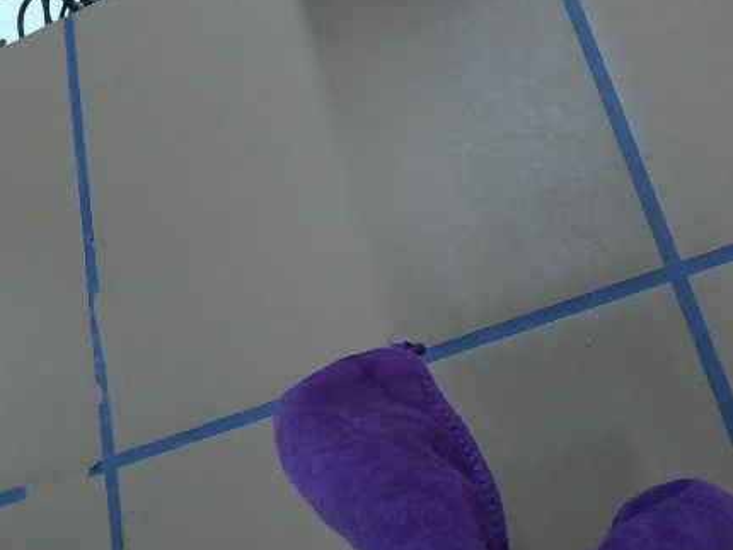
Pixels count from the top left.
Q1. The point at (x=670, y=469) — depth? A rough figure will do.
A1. 0.43 m.

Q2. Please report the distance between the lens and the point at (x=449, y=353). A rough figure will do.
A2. 0.50 m.

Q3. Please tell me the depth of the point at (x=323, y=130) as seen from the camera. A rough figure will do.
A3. 0.59 m.

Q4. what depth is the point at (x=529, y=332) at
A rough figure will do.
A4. 0.48 m.

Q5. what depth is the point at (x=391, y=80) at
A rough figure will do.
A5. 0.58 m.

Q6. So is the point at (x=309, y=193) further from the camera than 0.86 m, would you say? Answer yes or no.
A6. No.

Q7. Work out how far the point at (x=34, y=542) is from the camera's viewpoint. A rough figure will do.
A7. 0.57 m.

